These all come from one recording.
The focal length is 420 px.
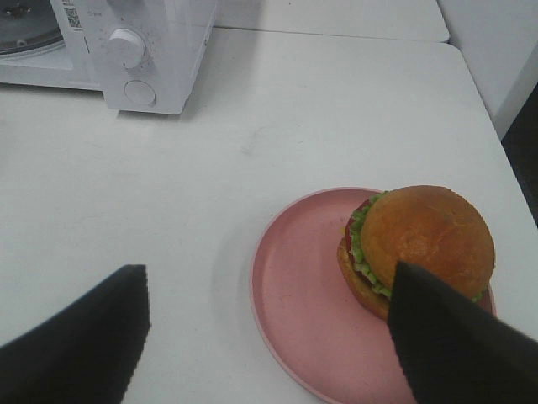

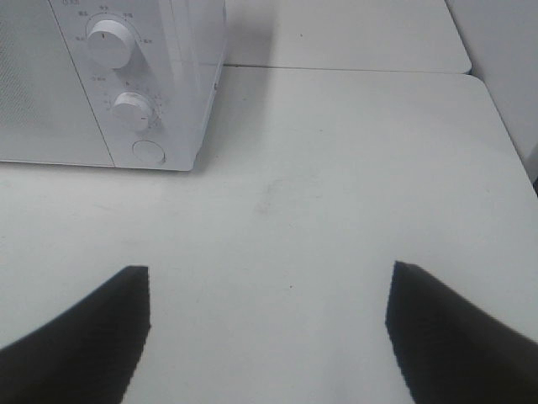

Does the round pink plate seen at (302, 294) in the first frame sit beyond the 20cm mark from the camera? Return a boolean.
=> true
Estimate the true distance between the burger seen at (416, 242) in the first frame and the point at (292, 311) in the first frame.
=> 12.7cm
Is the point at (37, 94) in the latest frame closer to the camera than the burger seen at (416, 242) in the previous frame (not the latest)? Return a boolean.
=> false
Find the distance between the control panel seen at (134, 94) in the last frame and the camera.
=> 41.4cm
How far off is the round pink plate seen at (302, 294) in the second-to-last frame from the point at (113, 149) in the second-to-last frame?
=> 28.6cm
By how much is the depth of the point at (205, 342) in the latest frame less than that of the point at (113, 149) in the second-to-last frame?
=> 12.3cm
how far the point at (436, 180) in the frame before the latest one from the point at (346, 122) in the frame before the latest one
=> 13.5cm
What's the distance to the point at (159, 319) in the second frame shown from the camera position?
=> 39.3cm
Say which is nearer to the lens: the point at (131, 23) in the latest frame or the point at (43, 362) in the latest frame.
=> the point at (43, 362) in the latest frame
